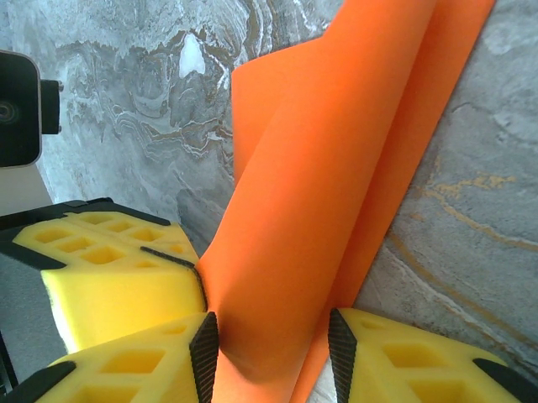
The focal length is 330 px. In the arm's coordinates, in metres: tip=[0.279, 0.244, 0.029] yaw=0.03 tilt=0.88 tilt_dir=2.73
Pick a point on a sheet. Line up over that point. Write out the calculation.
Sheet: at (335, 168)
Where the gripper would land: (273, 326)
Offset right in the picture ~ 0.021 m
Offset up in the picture ~ 0.045 m
Picture right, in the arm's axes = (cos(yaw), sin(yaw)) = (cos(0.03), sin(0.03)) = (1.000, 0.030)
Picture up, in the arm's axes = (-sin(yaw), cos(yaw)) = (-0.030, 1.000)
Move = offset right * picture right + offset up * picture up = 0.021 * (1.000, 0.030) + 0.045 * (-0.030, 1.000) = (0.020, 0.046) m
Goal = tip + move = (0.279, 0.244) + (0.020, 0.046) = (0.299, 0.290) m
Distance to move = sqrt(0.020**2 + 0.046**2) = 0.050 m
Lined up to begin with (within 0.02 m)? 0.050 >= 0.02, so no
